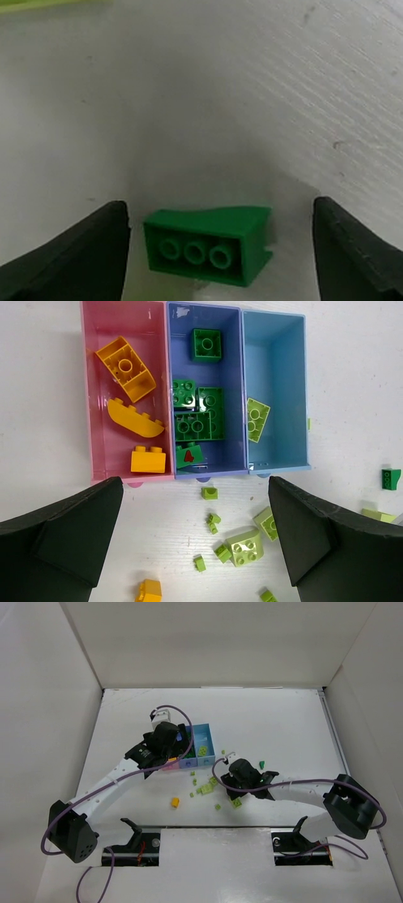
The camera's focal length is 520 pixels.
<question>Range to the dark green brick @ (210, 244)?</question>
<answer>14.0 centimeters</answer>
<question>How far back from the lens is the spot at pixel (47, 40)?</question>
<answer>14.5 centimeters</answer>
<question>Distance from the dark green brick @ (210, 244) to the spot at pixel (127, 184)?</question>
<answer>3.2 centimeters</answer>
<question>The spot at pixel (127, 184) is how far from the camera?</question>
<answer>15.5 centimeters</answer>
